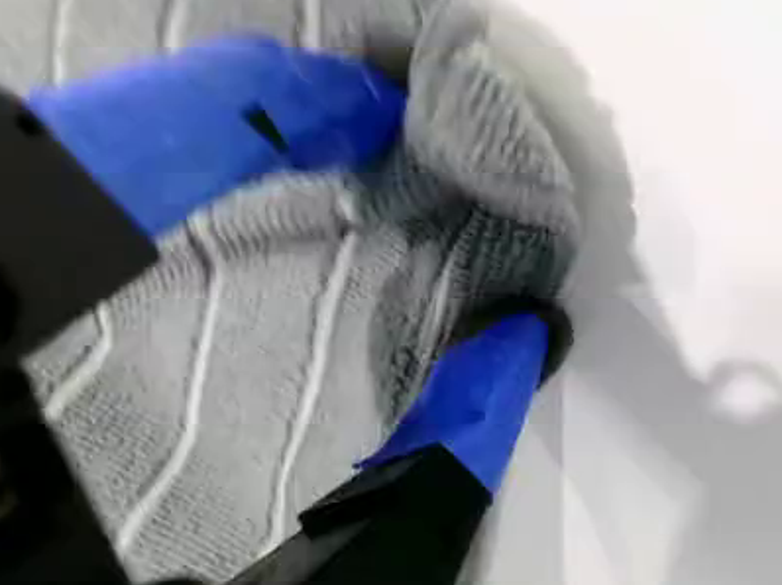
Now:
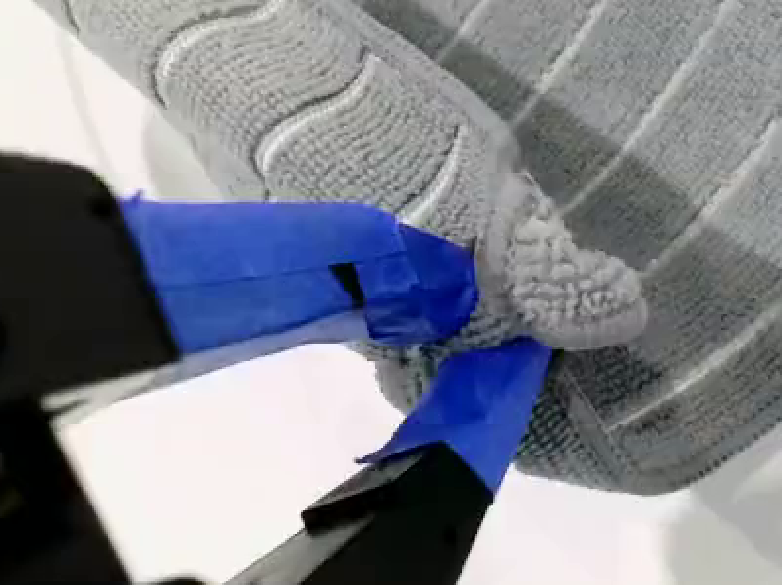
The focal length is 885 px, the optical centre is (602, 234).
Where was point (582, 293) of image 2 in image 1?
moved
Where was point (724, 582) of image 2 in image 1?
out of view
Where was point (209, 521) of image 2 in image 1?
out of view
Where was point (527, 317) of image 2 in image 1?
moved
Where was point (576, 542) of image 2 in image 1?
out of view
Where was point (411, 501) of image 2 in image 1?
on the gripper
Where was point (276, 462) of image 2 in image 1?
out of view
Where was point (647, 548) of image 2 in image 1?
out of view
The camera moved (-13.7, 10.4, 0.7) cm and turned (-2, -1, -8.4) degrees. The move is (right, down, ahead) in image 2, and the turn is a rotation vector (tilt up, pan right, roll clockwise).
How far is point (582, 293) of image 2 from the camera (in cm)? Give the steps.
In image 1: it moved, so can't triangulate
Estimated depth ≈ 13.9 cm
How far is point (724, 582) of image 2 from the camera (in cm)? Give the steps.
In image 1: out of view, so can't triangulate
Estimated depth ≈ 21.8 cm
